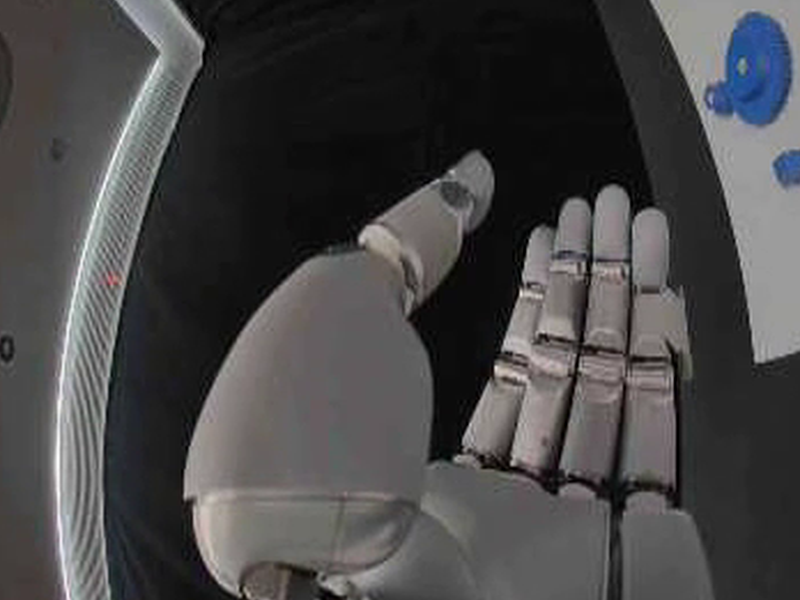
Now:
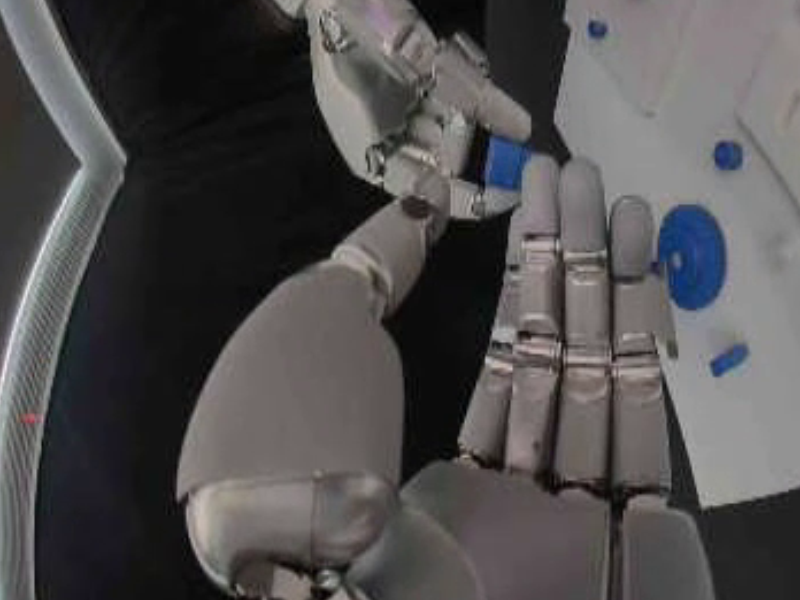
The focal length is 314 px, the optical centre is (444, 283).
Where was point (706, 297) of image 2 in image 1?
[773, 108]
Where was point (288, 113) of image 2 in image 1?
out of view
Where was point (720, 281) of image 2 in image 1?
[785, 87]
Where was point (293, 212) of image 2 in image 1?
[371, 74]
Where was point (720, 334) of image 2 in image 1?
[787, 148]
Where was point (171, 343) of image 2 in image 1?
[251, 198]
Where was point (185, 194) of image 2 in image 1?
[263, 67]
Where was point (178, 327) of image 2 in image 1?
[258, 183]
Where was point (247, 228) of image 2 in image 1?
[326, 91]
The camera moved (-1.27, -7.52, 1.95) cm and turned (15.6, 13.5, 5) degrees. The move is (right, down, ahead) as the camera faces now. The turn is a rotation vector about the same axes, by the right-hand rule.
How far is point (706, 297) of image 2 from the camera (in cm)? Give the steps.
In image 1: (773, 108)
Lens distortion: too large to triangulate
Depth ≈ 17.0 cm
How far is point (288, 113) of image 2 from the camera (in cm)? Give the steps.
In image 1: out of view, so can't triangulate
Depth ≈ 119.4 cm
